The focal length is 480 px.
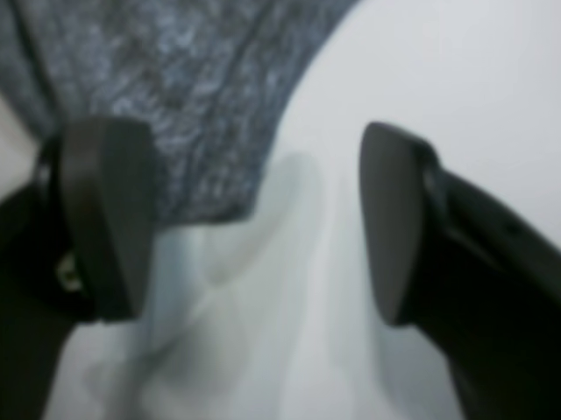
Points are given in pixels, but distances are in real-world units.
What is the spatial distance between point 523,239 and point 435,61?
69mm

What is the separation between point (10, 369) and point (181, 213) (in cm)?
5.6

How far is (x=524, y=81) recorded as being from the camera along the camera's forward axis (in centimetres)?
13.2

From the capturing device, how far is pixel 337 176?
0.419ft

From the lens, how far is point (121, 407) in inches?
5.03

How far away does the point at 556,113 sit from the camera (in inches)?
5.31

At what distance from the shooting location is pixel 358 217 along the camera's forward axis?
13.0 centimetres

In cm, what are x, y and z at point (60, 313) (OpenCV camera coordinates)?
(-4.0, 1.9, 8.6)

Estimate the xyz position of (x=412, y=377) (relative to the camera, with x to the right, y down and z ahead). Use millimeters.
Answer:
(37, 47, 140)

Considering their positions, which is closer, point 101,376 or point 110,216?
point 110,216

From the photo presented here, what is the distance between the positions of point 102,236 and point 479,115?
0.102 m

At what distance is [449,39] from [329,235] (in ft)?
0.199

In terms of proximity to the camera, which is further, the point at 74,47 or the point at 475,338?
the point at 74,47

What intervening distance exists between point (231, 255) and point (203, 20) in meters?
0.060

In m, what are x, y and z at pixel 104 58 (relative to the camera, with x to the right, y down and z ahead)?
(-0.043, -0.037, 0.114)

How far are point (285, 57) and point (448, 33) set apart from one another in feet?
0.145

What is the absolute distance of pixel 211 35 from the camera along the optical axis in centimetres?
11.6

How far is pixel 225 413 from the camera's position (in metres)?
0.133

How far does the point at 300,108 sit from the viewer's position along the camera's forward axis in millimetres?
124

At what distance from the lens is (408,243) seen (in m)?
0.087

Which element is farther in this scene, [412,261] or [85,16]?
[85,16]
